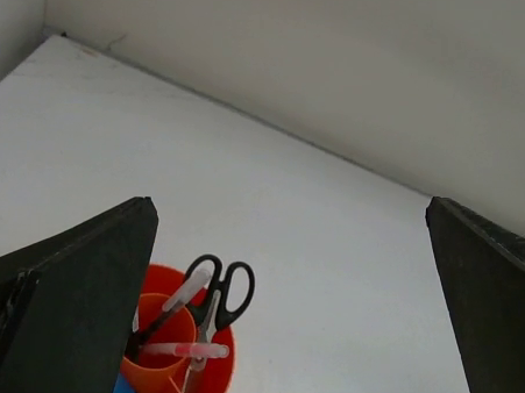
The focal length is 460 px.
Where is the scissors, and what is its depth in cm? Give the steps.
Position in the image: (211, 315)
Endpoints: (220, 259), (220, 329)
Apparent span = 329 - 259 = 70 px
Actual span ~ 5.9 cm
Depth = focal length * actual span / apparent span = 460 * 5.9 / 70 = 38.8 cm
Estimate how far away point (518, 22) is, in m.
0.707
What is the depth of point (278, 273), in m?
0.589
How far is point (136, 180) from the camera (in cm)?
58.3
